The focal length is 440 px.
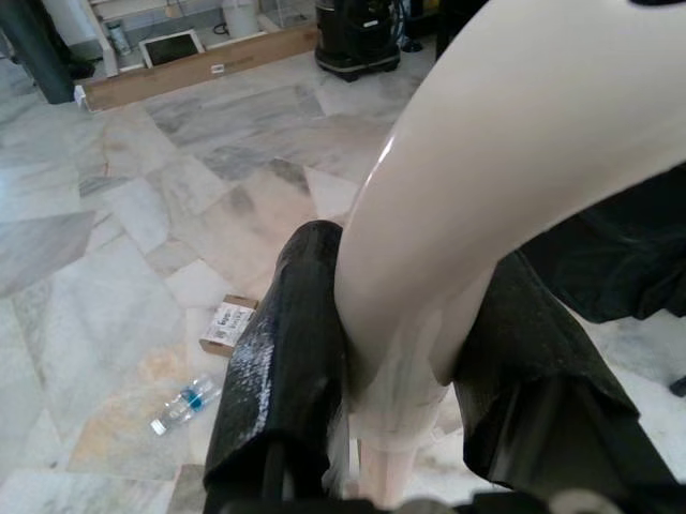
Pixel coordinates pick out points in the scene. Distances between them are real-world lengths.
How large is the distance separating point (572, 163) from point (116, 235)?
1349 millimetres

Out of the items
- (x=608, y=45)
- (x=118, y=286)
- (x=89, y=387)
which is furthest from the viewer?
(x=118, y=286)

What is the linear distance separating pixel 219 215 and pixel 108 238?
0.313 metres

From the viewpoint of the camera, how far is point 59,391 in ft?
2.961

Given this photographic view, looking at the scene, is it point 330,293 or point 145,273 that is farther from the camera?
point 145,273

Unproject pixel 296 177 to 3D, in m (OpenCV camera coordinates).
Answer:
(-0.144, -0.223, 1.344)

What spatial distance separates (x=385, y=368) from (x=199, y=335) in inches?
38.06

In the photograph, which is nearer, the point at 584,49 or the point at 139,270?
the point at 584,49

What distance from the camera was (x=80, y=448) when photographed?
2.689ft

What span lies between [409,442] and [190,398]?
0.832 meters

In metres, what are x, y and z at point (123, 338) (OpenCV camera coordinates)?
(-0.494, 0.203, 0.977)

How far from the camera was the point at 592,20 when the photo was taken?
6.0 cm

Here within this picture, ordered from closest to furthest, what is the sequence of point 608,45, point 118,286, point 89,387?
point 608,45 < point 89,387 < point 118,286

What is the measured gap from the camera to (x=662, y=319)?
90.7cm

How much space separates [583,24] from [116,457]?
0.963 m

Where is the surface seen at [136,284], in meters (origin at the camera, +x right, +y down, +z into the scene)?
(-0.519, 0.089, 1.091)

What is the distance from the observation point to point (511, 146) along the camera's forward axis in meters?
0.068

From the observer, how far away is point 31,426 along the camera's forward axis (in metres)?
0.856

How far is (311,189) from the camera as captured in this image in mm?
1295

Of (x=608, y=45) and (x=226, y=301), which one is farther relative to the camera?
(x=226, y=301)

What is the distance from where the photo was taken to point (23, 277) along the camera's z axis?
1146mm

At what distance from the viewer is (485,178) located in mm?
72

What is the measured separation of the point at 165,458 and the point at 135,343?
28.5cm
